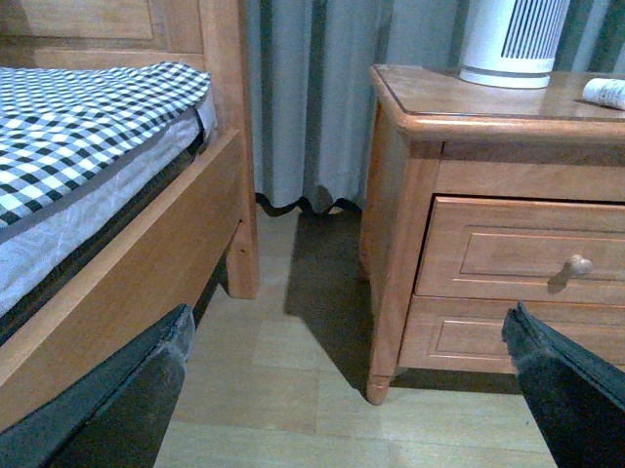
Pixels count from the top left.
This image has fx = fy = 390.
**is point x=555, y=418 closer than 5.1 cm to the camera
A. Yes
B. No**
B.

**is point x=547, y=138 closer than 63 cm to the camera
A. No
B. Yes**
B.

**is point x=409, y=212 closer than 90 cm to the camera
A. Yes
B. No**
A.

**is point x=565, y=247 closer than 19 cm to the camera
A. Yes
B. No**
B.

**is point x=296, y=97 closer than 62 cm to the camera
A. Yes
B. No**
B.

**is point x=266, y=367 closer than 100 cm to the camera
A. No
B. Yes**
B.

